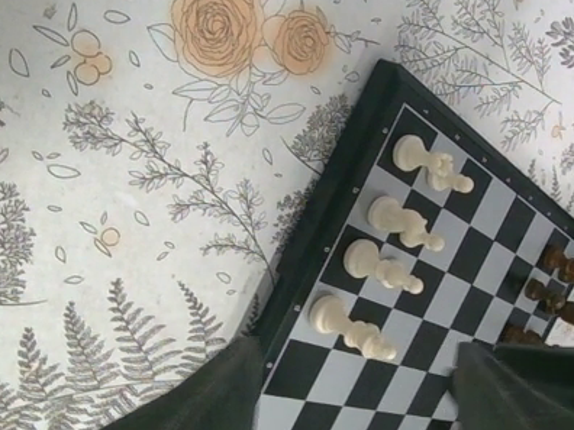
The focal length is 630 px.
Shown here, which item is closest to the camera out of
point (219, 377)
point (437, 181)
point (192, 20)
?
point (219, 377)

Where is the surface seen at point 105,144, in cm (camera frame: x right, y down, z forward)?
(-6.6, -2.5, 24.3)

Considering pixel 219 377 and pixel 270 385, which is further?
pixel 270 385

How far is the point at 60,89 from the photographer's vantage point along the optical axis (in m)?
0.228

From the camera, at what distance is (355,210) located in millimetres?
304

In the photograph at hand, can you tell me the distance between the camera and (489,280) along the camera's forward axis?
39.6 cm

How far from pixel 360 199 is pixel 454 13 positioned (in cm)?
11.1

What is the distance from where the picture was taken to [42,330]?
0.823 feet

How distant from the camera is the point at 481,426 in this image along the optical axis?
0.400ft

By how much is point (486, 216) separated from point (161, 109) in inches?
8.27

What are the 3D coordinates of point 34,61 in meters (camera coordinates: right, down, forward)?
(-0.082, -0.050, 0.221)

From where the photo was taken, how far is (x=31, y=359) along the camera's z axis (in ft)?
0.826

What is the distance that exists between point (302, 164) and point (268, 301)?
6.8 centimetres

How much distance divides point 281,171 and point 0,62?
0.121 meters

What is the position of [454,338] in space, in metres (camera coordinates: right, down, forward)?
(0.110, 0.080, 0.393)

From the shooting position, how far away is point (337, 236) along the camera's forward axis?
0.990 feet

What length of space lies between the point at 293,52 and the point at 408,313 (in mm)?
163

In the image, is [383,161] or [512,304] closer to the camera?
[383,161]

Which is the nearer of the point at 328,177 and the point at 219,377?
the point at 219,377

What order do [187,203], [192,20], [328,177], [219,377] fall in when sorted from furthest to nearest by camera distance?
[328,177]
[187,203]
[192,20]
[219,377]

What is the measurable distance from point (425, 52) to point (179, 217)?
0.498ft

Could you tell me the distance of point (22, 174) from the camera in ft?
0.753

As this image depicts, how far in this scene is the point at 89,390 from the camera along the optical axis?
0.270 m
